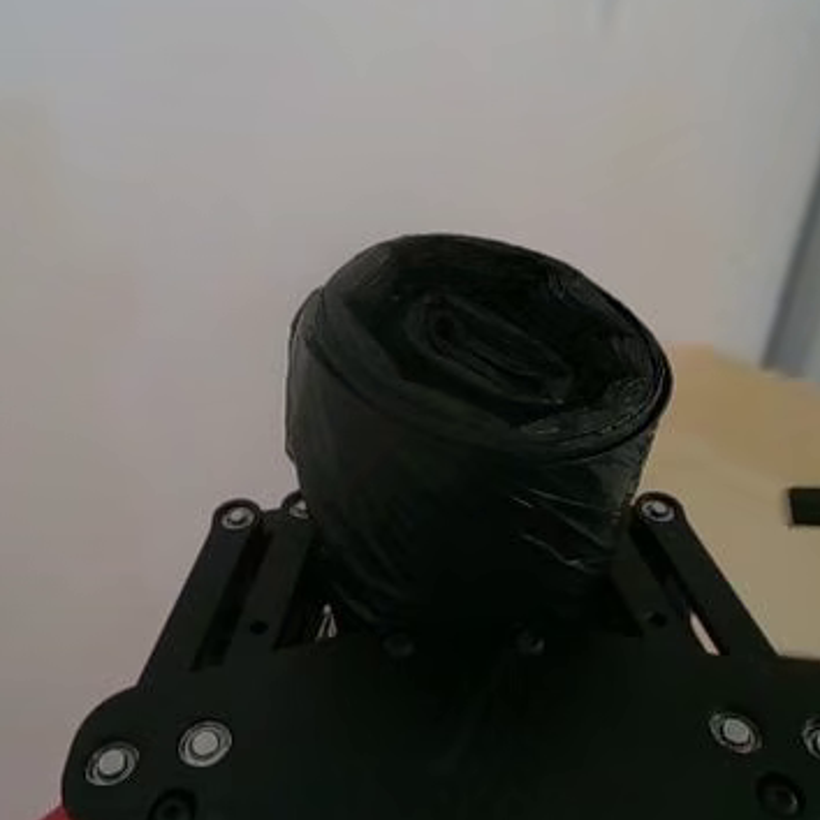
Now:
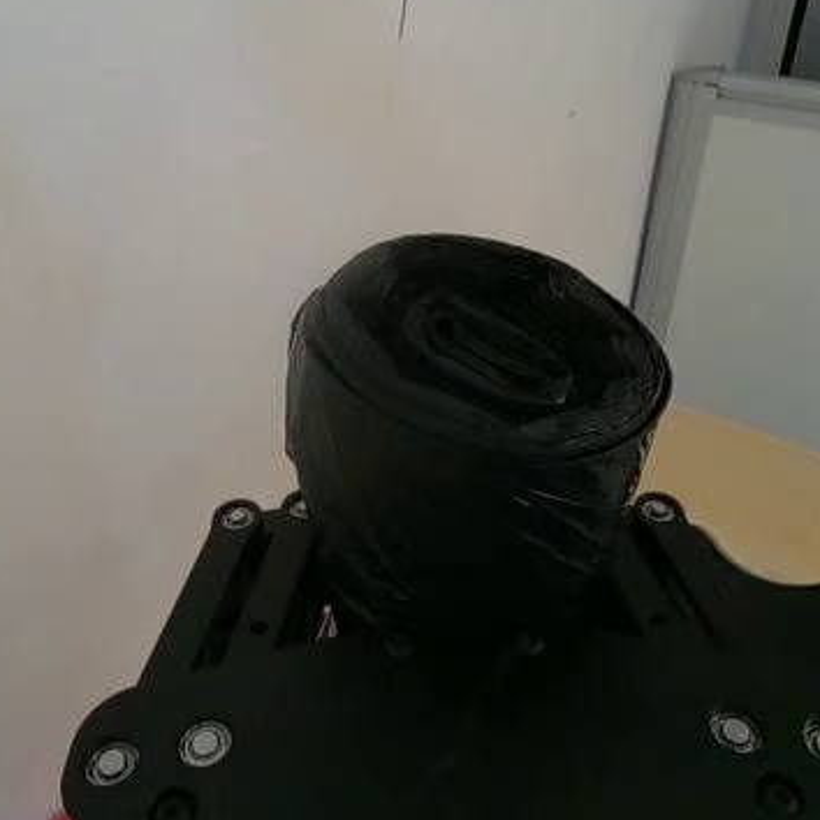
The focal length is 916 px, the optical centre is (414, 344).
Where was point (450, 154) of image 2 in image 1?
[634, 139]
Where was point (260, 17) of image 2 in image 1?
[496, 7]
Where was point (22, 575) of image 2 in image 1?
[268, 452]
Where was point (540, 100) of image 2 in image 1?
[719, 96]
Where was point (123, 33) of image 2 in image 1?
[396, 16]
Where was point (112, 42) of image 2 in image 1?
[388, 23]
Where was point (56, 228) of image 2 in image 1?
[330, 169]
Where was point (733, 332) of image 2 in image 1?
out of view
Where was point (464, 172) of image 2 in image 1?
[644, 157]
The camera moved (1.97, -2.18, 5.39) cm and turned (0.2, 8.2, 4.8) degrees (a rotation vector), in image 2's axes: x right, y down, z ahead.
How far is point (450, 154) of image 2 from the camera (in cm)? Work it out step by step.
Match in image 1: (634, 139)
Lens distortion: small
Corrected for the turn = (634, 139) rotated by (-0.2, -8.2, -4.8) degrees = (482, 135)
Parallax in x = 482 - 450 = 32 px
Pixels from centre = 482 - 414 = 68 px
Depth = (focal length · move right - pixels from centre · move ahead) / parallax = (916 · 1.97 - 68 · 5.39) / 32 = (1804.52 - 366.52) / 32 = 1438 / 32 = 44.9 cm
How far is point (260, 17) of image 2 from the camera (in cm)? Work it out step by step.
Match in image 1: (496, 7)
Lens distortion: small
Corrected for the turn = (496, 7) rotated by (-0.2, -8.2, -4.8) degrees = (336, 11)
Parallax in x = 336 - 260 = 76 px
Pixels from centre = 336 - 414 = -78 px
Depth = (focal length · move right - pixels from centre · move ahead) / parallax = (916 · 1.97 - (-78) · 5.39) / 76 = (1804.52 - (-420.42)) / 76 = 2224.94 / 76 = 29.3 cm
